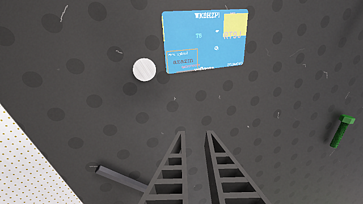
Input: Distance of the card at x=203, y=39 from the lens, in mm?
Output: approximately 166mm
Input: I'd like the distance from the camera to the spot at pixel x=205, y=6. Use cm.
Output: approximately 15.6cm
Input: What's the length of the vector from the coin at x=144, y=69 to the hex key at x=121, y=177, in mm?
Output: approximately 121mm
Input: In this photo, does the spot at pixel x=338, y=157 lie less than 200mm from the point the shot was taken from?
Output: no
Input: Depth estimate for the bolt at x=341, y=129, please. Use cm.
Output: approximately 28.1cm
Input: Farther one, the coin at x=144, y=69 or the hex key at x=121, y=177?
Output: the hex key
